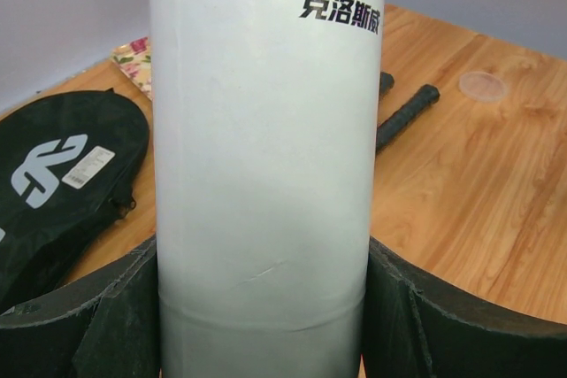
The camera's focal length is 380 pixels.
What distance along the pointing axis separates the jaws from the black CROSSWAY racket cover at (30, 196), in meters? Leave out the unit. 0.189
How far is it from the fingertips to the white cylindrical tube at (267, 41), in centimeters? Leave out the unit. 8.6
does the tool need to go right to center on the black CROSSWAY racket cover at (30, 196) No.
